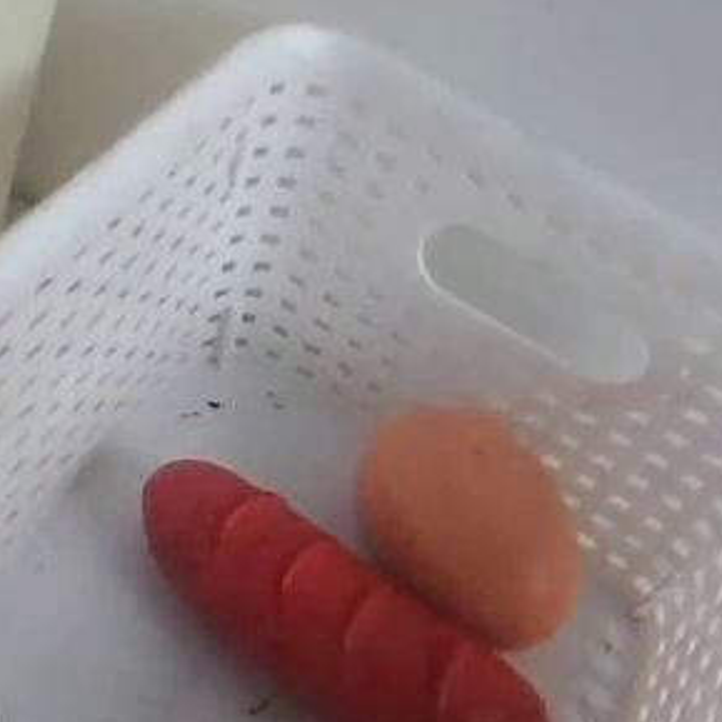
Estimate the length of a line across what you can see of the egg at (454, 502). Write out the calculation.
Real size ≈ 5.5 cm
Opposite edges: (371, 443), (576, 590)
Size in pixels = √((576 − 371)² + (590 − 443)²) = 252 px
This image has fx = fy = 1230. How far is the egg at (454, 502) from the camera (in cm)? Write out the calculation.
Distance = focal length × real size ÷ size in pixels = 1230 × 5.5 ÷ 252 = 26.8 cm
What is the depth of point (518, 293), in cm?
26.4
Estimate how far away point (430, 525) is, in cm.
26.3
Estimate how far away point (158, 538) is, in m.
0.25
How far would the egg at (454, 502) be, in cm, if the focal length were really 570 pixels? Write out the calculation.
Distance = focal length × real size ÷ size in pixels = 570 × 5.5 ÷ 252 = 12.4 cm
